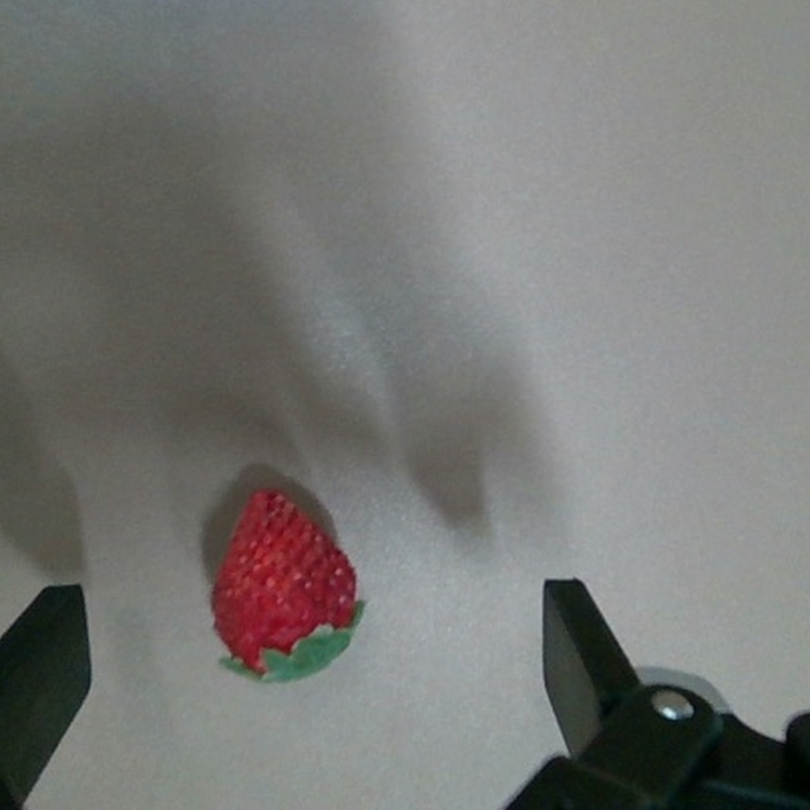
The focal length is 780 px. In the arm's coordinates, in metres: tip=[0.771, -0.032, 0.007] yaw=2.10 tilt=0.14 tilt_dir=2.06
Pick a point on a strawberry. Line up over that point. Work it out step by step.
Strawberry: pixel (286, 608)
Spot straight below the gripper: (317, 613)
Offset right in the picture ~ -0.007 m
Offset up in the picture ~ 0.010 m
Picture right, in the arm's axes = (cos(yaw), sin(yaw)) = (cos(2.10), sin(2.10)) = (-0.505, 0.863)
Picture up, in the arm's axes = (-sin(yaw), cos(yaw)) = (-0.863, -0.505)
Move = offset right * picture right + offset up * picture up = -0.007 * (-0.505, 0.863) + 0.010 * (-0.863, -0.505) = (-0.005, -0.011) m
Goal = tip + move = (0.771, -0.032) + (-0.005, -0.011) = (0.766, -0.043) m
Length of the move = sqrt((-0.005)**2 + (-0.011)**2) = 0.012 m
Lined up before moving (within 0.02 m)? 0.012 < 0.02, so yes
